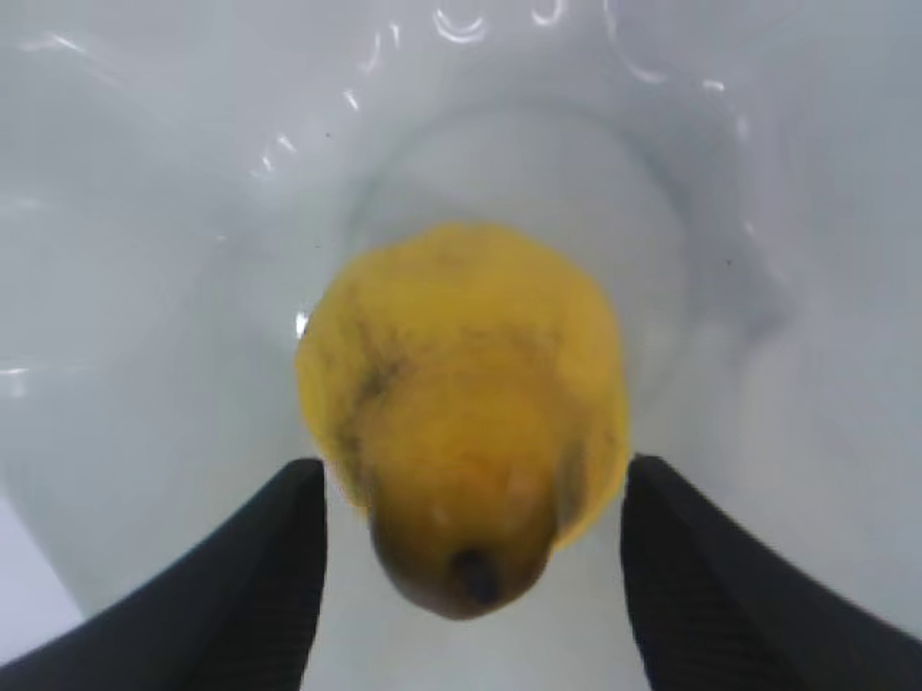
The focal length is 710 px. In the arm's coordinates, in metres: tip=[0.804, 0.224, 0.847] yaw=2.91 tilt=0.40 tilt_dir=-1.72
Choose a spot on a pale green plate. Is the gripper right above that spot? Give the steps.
Pale green plate: pixel (131, 245)
Where the gripper would land: (474, 508)
Offset right in the picture ~ -0.085 m
Offset up in the picture ~ 0.051 m
Picture right, in the arm's axes = (cos(yaw), sin(yaw)) = (cos(2.91), sin(2.91)) = (-0.973, 0.230)
Picture up, in the arm's axes = (-sin(yaw), cos(yaw)) = (-0.230, -0.973)
Move = offset right * picture right + offset up * picture up = -0.085 * (-0.973, 0.230) + 0.051 * (-0.230, -0.973) = (0.071, -0.069) m
New position = tip + move = (0.804, 0.224) + (0.071, -0.069) = (0.875, 0.155) m
Distance to move = sqrt(0.071**2 + (-0.069)**2) = 0.099 m
Lined up (within 0.02 m)? 0.099 >= 0.02, so no
